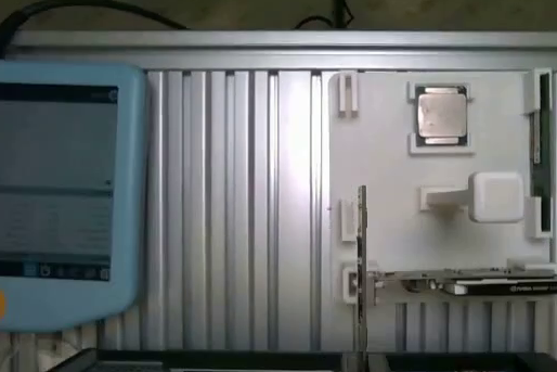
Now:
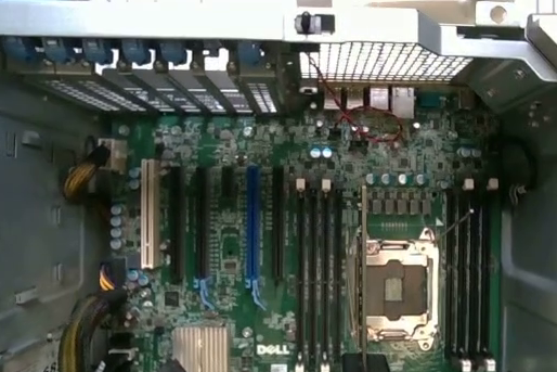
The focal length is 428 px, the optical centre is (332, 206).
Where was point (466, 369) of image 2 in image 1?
out of view
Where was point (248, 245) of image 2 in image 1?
out of view
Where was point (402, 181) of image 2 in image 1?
out of view
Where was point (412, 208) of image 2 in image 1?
out of view
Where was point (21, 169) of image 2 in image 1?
out of view
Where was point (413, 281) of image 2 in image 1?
out of view
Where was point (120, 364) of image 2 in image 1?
out of view
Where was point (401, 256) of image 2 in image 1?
out of view
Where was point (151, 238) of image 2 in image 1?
out of view
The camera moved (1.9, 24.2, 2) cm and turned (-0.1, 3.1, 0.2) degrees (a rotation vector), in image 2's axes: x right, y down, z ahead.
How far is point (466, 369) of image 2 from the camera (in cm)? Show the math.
Same point in image 1: out of view, so can't triangulate
Estimated depth ≈ 34.2 cm
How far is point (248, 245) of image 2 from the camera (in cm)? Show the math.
Same point in image 1: out of view, so can't triangulate
Estimated depth ≈ 34.6 cm
